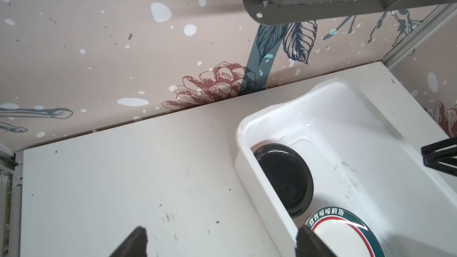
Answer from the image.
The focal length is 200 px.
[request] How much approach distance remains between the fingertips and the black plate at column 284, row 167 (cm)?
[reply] 30.3
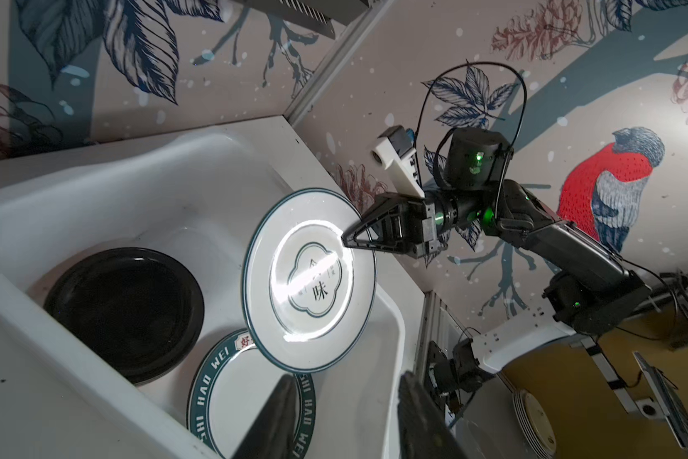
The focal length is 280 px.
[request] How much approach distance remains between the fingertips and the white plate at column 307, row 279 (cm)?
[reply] 18.7
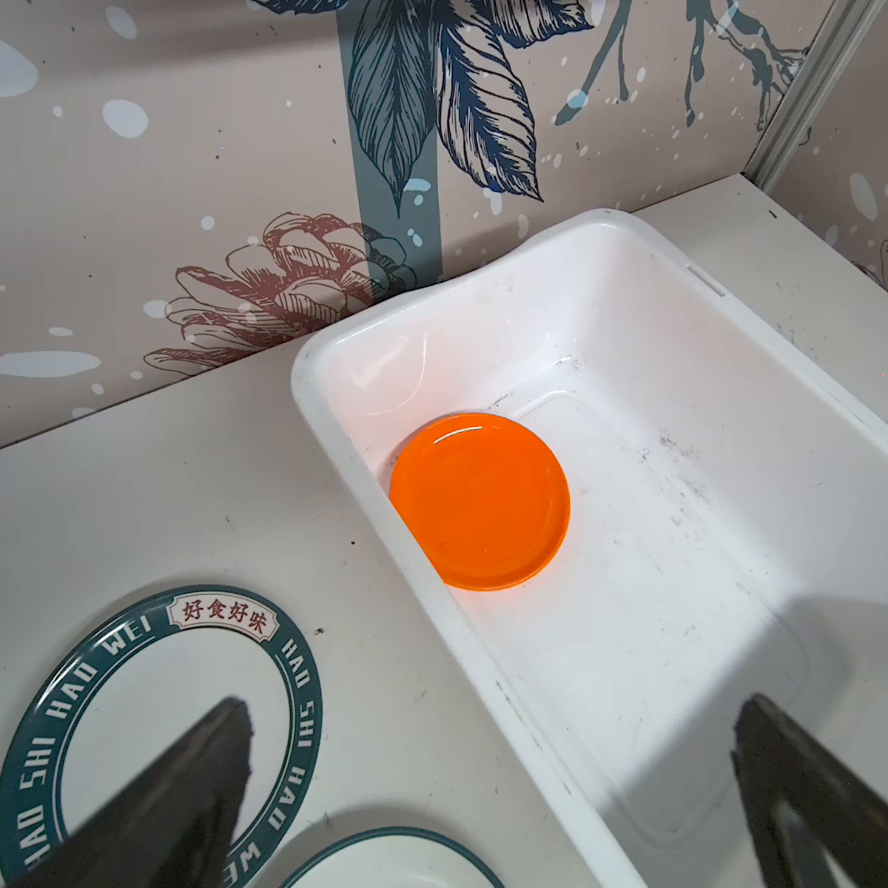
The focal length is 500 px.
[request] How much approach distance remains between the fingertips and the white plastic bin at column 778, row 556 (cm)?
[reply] 27.3
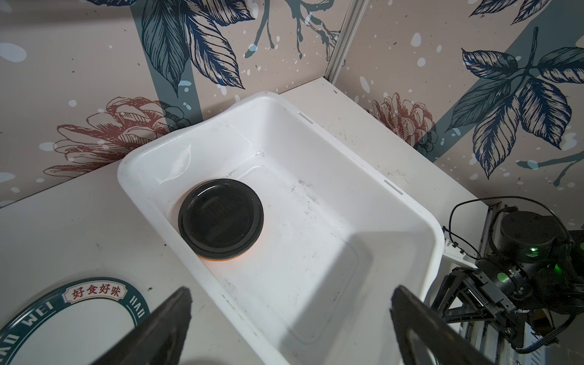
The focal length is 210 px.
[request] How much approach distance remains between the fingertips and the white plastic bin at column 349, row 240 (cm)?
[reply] 28.5
